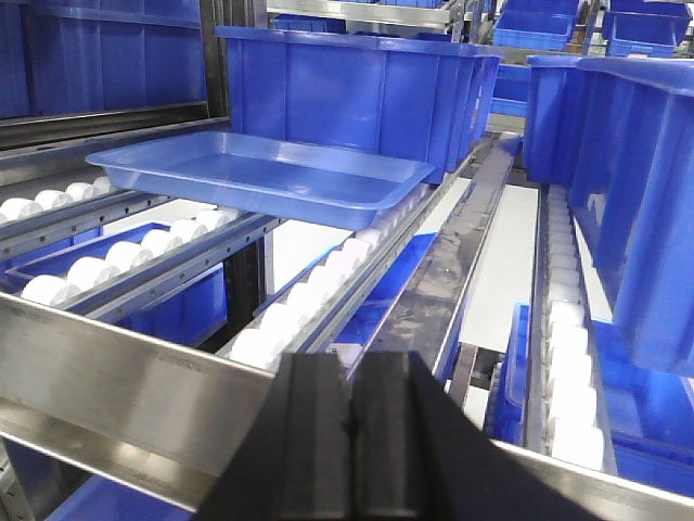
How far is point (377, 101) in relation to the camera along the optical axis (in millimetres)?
691

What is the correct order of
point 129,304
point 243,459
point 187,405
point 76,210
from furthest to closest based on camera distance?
point 76,210, point 129,304, point 187,405, point 243,459

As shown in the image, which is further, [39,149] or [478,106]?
[478,106]

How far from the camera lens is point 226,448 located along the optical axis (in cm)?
26.7

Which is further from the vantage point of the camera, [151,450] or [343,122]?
[343,122]

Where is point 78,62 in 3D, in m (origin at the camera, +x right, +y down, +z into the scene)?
(-0.392, -0.264, 0.789)

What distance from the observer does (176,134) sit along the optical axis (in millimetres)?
718

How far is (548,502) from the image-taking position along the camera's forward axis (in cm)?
6.5

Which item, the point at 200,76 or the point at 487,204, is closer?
the point at 487,204

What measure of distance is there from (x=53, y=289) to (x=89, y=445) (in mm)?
103

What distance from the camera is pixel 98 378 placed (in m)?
0.284

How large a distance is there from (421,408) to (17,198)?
21.48 inches

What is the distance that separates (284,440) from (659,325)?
0.323 metres

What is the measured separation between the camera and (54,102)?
809mm

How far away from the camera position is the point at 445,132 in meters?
0.678

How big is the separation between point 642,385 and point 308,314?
970mm

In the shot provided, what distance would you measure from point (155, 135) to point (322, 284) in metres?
0.412

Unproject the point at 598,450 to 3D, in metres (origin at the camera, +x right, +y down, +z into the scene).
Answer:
(0.118, 0.098, 0.252)

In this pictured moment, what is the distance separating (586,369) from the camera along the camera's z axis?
0.311 meters

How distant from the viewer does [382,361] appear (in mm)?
105

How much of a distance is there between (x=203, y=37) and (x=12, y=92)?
11.57 inches

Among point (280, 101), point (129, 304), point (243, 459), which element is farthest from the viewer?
point (280, 101)

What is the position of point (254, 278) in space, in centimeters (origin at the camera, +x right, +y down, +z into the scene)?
(-18.6, 7.3, 108.4)
